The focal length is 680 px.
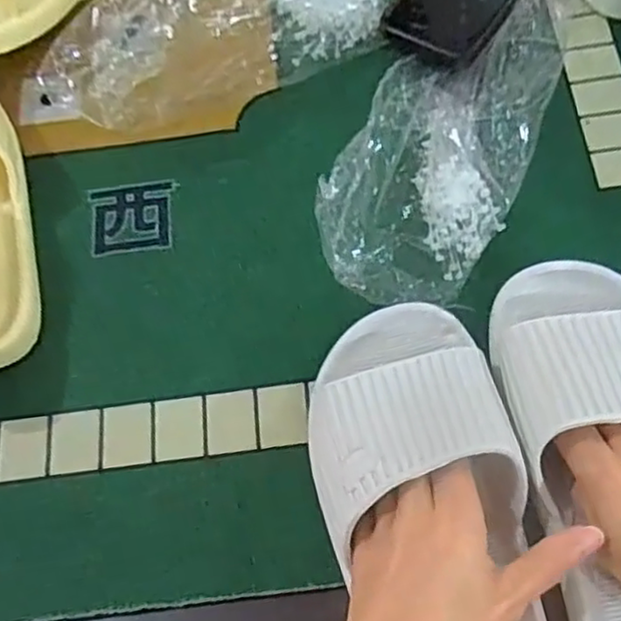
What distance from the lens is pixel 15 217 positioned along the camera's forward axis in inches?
19.16

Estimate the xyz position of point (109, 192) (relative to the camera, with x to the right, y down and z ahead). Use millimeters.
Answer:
(-132, -70, 518)

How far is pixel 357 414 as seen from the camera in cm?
33.7

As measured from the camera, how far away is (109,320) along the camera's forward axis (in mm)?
461

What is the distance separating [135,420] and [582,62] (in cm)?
39.5

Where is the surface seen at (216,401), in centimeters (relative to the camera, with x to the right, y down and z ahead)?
(-5.4, 5.9, 41.5)

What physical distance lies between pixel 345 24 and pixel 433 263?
21.2 cm

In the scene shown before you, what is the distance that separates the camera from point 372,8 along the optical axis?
1.799ft

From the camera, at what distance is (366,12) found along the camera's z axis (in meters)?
0.547

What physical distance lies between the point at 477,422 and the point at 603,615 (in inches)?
4.50

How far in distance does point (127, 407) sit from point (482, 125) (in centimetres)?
28.1

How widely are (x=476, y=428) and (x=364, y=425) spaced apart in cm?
5.6

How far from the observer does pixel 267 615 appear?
337 mm

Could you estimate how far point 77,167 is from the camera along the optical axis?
0.538 meters

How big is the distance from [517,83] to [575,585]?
12.69 inches

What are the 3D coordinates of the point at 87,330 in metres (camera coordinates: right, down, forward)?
(-0.137, 0.020, 0.458)

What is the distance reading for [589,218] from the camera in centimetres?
43.8

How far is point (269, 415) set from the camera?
1.323 ft
